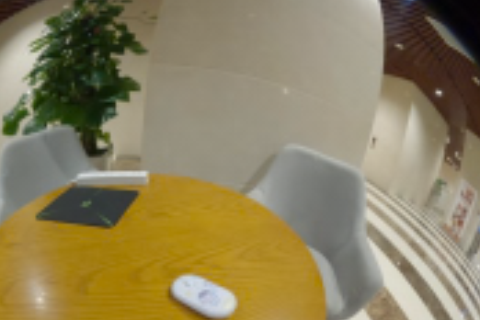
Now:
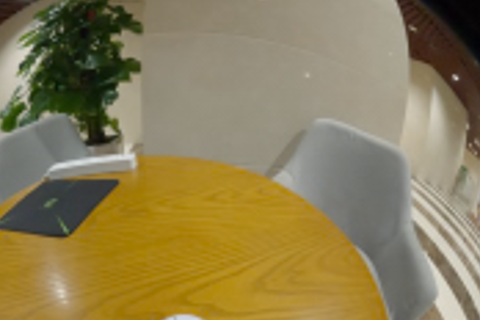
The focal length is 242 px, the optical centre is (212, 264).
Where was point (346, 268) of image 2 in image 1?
[294, 252]
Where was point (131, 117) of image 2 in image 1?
[115, 129]
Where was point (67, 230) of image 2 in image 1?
[111, 223]
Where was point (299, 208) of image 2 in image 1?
[265, 216]
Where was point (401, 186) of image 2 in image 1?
[356, 200]
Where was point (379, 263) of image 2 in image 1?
[335, 263]
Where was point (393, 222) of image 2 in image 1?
[348, 230]
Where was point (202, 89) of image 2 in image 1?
[194, 118]
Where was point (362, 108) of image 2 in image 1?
[328, 134]
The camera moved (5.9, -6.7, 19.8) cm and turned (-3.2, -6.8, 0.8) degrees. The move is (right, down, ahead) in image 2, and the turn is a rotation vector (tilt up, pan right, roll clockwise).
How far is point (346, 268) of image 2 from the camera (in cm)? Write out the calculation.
In image 1: (294, 252)
Lens distortion: too large to triangulate
Estimated depth ≈ 30.7 cm
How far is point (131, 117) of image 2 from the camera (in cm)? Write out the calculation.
In image 1: (115, 129)
Lens distortion: too large to triangulate
Estimated depth ≈ 313.5 cm
